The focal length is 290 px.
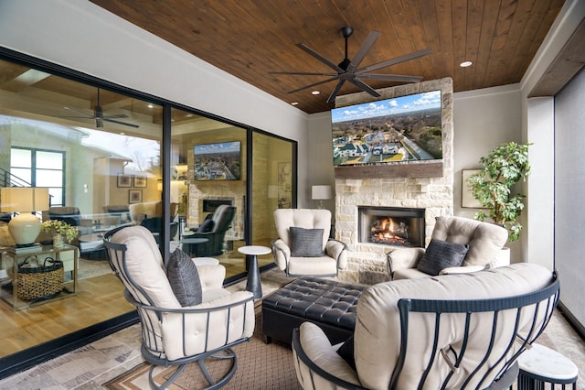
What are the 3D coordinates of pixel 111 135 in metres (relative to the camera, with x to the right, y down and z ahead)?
(-1.74, -0.58, 2.80)

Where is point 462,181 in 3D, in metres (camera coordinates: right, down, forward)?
(2.73, -0.21, 4.68)

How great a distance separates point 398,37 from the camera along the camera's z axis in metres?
3.06

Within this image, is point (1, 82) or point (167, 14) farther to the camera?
point (167, 14)

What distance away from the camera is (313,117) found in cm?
610

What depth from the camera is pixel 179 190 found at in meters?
3.44

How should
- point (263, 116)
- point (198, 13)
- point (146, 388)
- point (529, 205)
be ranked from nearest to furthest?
1. point (146, 388)
2. point (198, 13)
3. point (529, 205)
4. point (263, 116)

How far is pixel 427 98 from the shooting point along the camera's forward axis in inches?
162

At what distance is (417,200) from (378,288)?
151 inches

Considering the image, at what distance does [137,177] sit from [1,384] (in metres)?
1.83

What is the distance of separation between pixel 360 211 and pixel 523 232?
230 centimetres

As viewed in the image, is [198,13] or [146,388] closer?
[146,388]

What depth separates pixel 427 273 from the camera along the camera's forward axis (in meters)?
3.12

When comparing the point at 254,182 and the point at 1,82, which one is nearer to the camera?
the point at 1,82

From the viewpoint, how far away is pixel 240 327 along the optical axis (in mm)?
1925

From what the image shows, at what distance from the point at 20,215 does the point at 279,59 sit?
297 cm

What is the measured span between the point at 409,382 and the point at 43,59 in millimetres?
3101

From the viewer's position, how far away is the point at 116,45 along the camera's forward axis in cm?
270

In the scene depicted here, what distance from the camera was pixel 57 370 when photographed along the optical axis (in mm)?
2105

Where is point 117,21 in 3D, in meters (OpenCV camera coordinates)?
(-1.62, -1.60, 2.69)

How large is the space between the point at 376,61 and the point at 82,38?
311cm

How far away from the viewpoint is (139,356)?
7.48 feet

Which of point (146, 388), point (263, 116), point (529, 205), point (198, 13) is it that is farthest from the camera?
point (263, 116)
